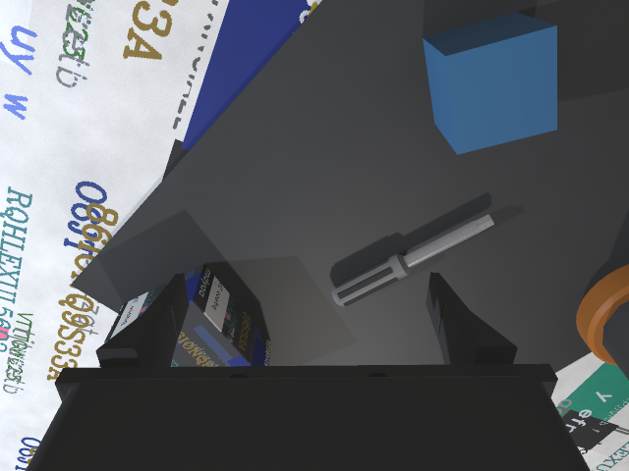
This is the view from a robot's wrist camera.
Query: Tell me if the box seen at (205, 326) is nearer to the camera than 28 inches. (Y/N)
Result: Y
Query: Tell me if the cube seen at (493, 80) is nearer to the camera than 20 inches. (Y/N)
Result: Y
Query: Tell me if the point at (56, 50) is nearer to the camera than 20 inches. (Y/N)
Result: Y
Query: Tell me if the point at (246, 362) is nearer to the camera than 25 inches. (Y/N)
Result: Y
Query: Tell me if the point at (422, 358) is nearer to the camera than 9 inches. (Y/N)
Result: N
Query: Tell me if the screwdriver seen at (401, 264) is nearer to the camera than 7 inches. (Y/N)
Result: N
